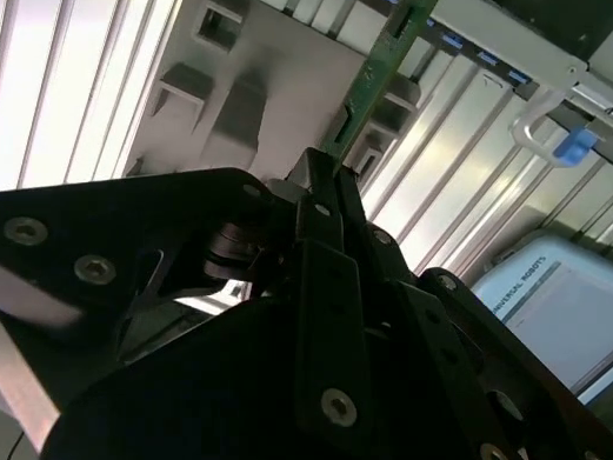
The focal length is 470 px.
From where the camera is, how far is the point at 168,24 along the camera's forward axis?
364 mm

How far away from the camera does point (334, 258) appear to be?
3.97 inches

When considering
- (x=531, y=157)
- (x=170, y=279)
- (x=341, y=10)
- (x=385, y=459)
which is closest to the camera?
(x=385, y=459)

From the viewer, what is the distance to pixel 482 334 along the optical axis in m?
0.11

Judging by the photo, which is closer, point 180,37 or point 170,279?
point 170,279

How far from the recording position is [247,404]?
0.07 metres

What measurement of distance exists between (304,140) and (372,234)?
0.29 meters

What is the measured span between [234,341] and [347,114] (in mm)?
111

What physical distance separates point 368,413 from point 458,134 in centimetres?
38.8

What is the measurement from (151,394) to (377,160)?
356 millimetres

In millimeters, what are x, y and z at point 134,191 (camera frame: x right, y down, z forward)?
(-35, -8, 94)

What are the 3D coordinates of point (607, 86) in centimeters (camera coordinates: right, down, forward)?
(14.7, -7.0, 22.6)

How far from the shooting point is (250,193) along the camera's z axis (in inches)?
4.52

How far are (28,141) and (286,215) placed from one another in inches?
15.51

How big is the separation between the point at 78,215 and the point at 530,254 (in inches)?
17.47

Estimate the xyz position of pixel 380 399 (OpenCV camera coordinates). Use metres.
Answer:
(0.013, 0.030, 0.083)

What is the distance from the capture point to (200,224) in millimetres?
102

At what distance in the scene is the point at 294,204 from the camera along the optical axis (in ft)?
0.43

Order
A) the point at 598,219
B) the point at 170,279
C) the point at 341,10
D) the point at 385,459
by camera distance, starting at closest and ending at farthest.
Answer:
the point at 385,459 < the point at 170,279 < the point at 341,10 < the point at 598,219

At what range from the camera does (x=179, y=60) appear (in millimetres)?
373

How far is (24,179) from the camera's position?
17.26 inches

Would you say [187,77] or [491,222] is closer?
[187,77]

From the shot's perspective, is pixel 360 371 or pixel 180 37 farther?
pixel 180 37
